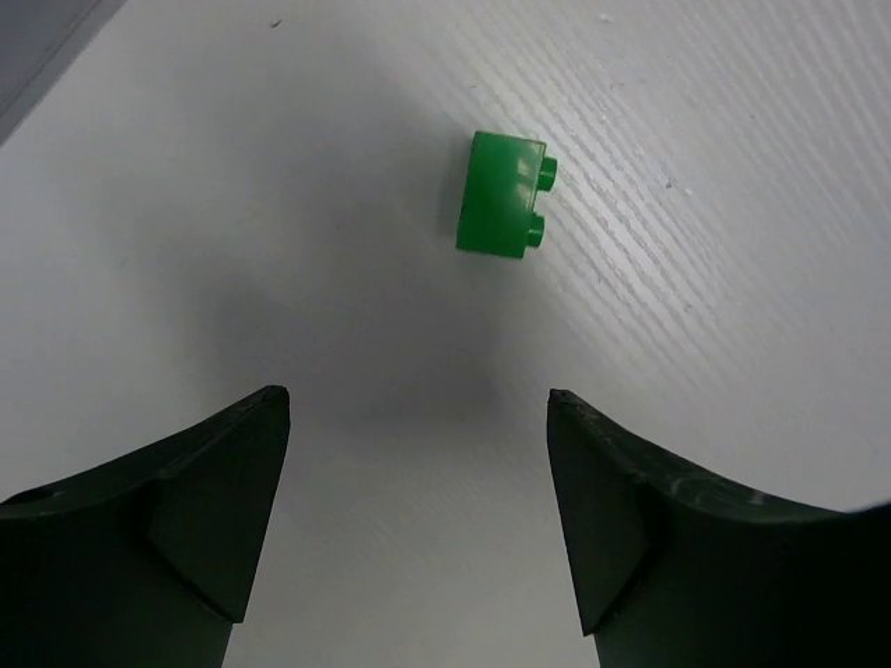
fingertip-to-green lego near (508, 170) distance = 0.07m
